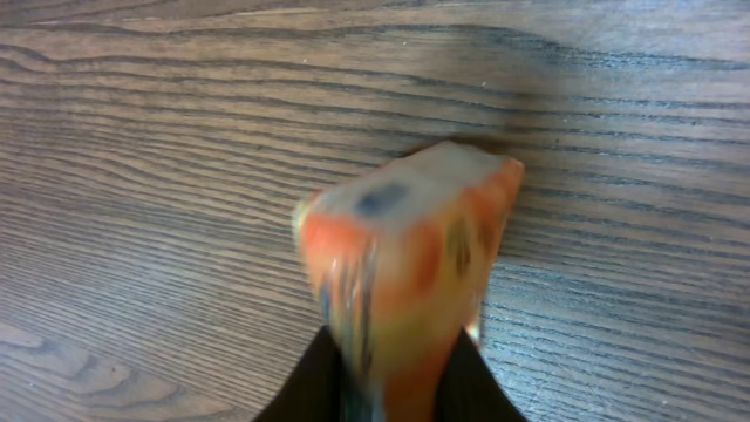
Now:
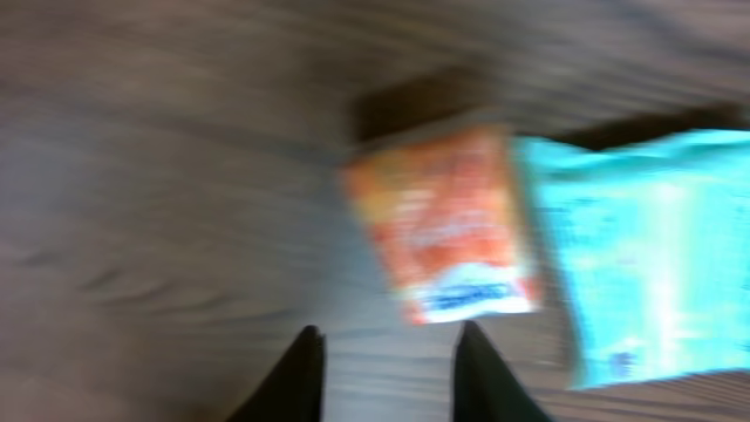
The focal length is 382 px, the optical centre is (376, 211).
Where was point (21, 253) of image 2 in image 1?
[34, 341]
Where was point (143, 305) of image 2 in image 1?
[117, 397]
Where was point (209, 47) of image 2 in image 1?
[143, 141]
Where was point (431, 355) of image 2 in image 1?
out of view
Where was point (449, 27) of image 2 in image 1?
[320, 88]
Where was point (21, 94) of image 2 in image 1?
[34, 198]
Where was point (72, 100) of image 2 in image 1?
[62, 198]
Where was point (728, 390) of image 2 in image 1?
out of view
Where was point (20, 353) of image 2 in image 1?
out of view
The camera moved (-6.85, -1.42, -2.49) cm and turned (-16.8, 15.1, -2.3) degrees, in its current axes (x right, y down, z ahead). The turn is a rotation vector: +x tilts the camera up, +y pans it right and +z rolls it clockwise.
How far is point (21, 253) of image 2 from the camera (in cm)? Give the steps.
In image 1: (34, 341)
Lens distortion: small
With the camera's turn undone = (34, 341) rotated by (16.8, -15.1, 2.3) degrees = (-180, 228)
Parallax in x = -180 - 21 = -201 px
Pixels from centre = -180 - 376 = -556 px
Depth = (focal length * move right - pixels from centre * move ahead) / parallax = (382 * (-6.85) - (-556) * (-2.49)) / (-201) = (-2616.7 - 1384.44) / (-201) = -4001.14 / (-201) = 19.9 cm
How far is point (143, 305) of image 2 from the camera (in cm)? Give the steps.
In image 1: (117, 397)
Lens distortion: small
With the camera's turn undone = (117, 397) rotated by (16.8, -15.1, 2.3) degrees = (-32, 287)
Parallax in x = -32 - 143 = -175 px
Pixels from centre = -32 - 376 = -408 px
Depth = (focal length * move right - pixels from centre * move ahead) / parallax = (382 * (-6.85) - (-408) * (-2.49)) / (-175) = (-2616.7 - 1015.92) / (-175) = -3632.62 / (-175) = 20.8 cm
